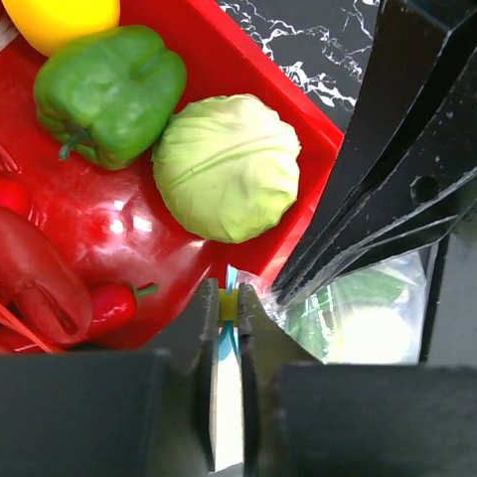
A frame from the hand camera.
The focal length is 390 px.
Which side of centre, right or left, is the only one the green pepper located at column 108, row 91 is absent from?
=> right
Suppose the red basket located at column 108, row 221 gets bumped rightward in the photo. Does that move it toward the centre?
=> yes
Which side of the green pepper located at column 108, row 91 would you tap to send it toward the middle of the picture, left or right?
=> left
